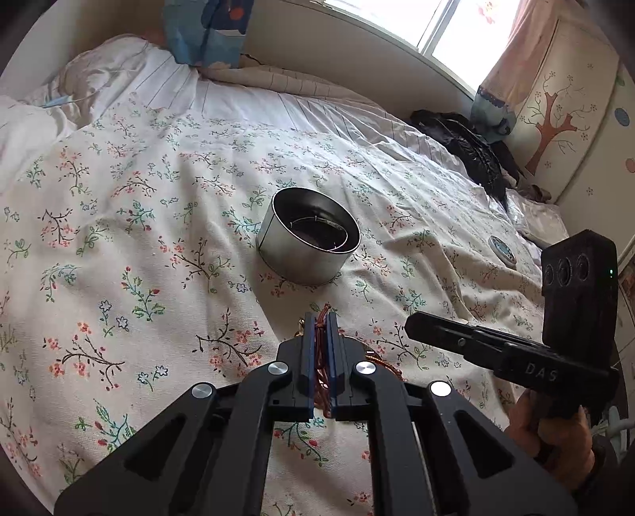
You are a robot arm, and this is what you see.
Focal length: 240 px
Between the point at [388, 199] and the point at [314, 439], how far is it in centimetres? 35.7
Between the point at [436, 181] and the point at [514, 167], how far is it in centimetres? 99.7
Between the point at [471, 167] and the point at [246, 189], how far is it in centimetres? 100.1
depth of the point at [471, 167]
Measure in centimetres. 85.8
